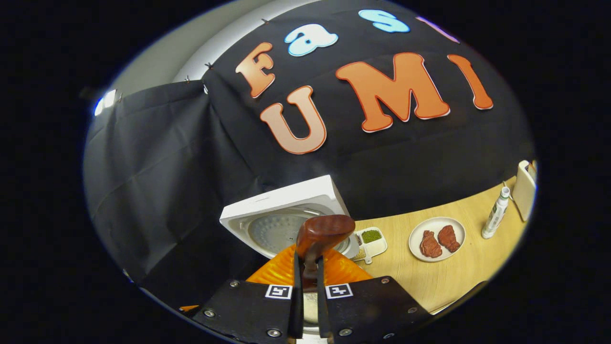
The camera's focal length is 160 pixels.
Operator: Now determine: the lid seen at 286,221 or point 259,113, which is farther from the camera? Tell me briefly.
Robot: point 259,113
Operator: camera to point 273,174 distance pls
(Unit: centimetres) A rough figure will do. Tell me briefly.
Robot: Close to 87 cm.
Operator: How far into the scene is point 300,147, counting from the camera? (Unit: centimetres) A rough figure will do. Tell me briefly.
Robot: Roughly 69 cm.
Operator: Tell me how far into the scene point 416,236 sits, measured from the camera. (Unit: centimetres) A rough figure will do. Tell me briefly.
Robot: Close to 38 cm.
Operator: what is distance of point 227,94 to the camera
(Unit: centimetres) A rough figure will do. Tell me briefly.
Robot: About 69 cm from the camera.
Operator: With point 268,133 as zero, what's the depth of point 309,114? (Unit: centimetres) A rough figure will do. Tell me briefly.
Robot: Looks like -14 cm.
